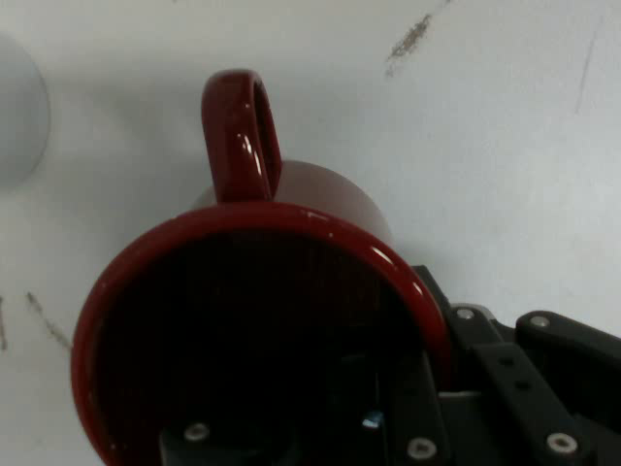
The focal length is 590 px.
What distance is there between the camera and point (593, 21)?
231 millimetres

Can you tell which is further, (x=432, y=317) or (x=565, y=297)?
(x=565, y=297)

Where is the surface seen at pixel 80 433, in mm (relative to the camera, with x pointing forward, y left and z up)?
(277, 108, -94)

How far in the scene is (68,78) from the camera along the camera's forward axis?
24.7cm

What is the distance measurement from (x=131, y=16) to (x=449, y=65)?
0.428 feet

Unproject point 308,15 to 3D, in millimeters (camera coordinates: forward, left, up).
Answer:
(238, 1, 88)

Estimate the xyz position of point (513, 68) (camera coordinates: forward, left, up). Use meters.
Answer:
(0.237, -0.081, 0.066)

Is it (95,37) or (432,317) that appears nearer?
(432,317)

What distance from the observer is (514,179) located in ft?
0.804

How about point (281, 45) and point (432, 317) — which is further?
point (281, 45)

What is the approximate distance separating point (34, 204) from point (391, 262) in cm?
18.7

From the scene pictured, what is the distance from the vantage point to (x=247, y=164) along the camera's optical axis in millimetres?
138

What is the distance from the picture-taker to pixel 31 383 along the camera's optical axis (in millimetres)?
274

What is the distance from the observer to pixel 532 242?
250 millimetres

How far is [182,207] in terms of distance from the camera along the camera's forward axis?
0.839ft

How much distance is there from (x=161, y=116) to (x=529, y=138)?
6.01 inches

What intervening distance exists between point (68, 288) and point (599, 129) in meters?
0.236

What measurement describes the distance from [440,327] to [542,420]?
43 mm

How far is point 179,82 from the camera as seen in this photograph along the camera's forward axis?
0.245 m

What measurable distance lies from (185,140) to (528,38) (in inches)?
5.71

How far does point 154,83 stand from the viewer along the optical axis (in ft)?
0.807
